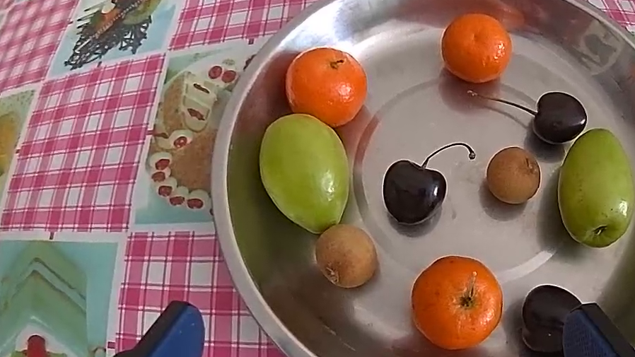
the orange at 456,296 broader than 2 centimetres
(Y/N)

Y.

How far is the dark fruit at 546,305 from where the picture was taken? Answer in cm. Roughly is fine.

16 centimetres.

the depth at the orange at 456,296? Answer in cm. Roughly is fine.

16 centimetres.

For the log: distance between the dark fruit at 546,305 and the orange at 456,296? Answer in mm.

38 millimetres.

